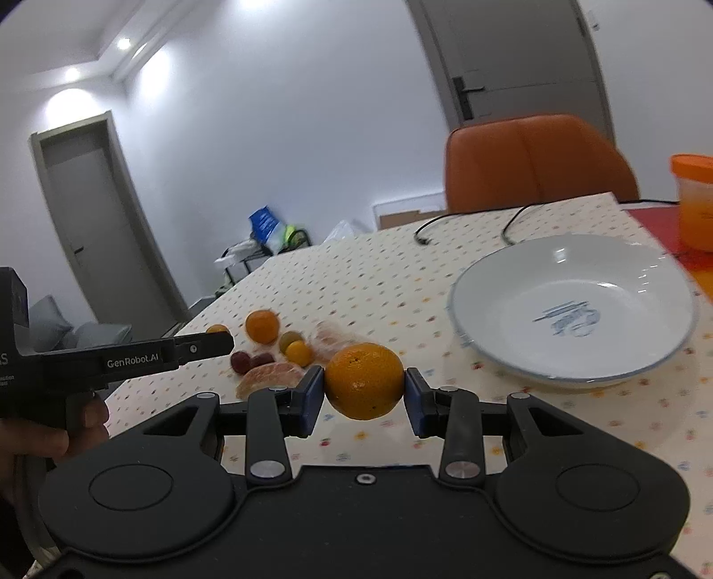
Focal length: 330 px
How far from the camera would you say point <170, 267> is? Answer: 2.54 m
What's the depth to point <132, 133>? Answer: 2.10 m
What's the length of the vector from point <455, 204> to point <321, 184>? Answer: 1.45 m
How much distance separates the camera from point <298, 214>? Answer: 2.05 m
Report the depth value at point <290, 61>. Answer: 1.55 m
Which would the camera see as farther away: point <229, 181> or point <455, 204>? Answer: Point <229, 181>
What is the depth value of point <321, 184>? Answer: 1.90 m
What is the true 3D distance from point <132, 133> to point <229, 181>? Answer: 1.23 m
